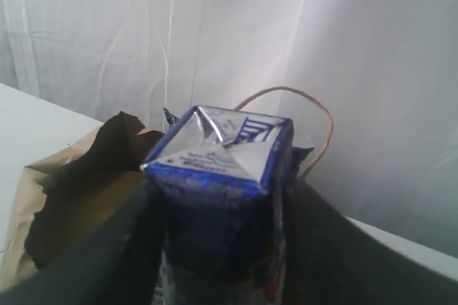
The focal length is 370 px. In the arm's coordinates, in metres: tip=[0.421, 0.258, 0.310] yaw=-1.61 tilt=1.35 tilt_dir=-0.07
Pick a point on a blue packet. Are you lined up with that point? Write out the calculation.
Blue packet: at (216, 170)
Where the gripper would land if lowered vertically: (214, 207)
Gap right in the picture ≈ -0.003 m
Gap up in the picture ≈ -0.006 m, ignoring height (the point only appears above the landing spot because of the viewpoint)
Picture right, in the arm's axes = (cos(yaw), sin(yaw)) = (cos(-1.61), sin(-1.61)) = (-0.039, -0.999)
Picture up, in the arm's axes = (-sin(yaw), cos(yaw)) = (0.999, -0.039)
Move = gap right * picture right + gap up * picture up = -0.003 * (-0.039, -0.999) + (-0.006) * (0.999, -0.039) = (-0.006, 0.003) m
Goal = tip + move = (0.421, 0.258) + (-0.006, 0.003) = (0.415, 0.261) m
Length of the move = sqrt((-0.006)^2 + 0.003^2) = 0.007 m
Lined up (within 0.02 m)? 0.007 < 0.02, so yes
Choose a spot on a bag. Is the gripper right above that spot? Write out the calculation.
Bag: at (58, 192)
Where the gripper would land if lowered vertically: (214, 207)
Gap right in the picture ≈ -0.078 m
Gap up in the picture ≈ 0.073 m
Picture right, in the arm's axes = (cos(yaw), sin(yaw)) = (cos(-1.61), sin(-1.61)) = (-0.039, -0.999)
Picture up, in the arm's axes = (-sin(yaw), cos(yaw)) = (0.999, -0.039)
Move = gap right * picture right + gap up * picture up = -0.078 * (-0.039, -0.999) + 0.073 * (0.999, -0.039) = (0.076, 0.075) m
Goal = tip + move = (0.421, 0.258) + (0.076, 0.075) = (0.497, 0.333) m
Length of the move = sqrt(0.076^2 + 0.075^2) = 0.107 m
Lined up (within 0.02 m)? 0.107 >= 0.02, so no
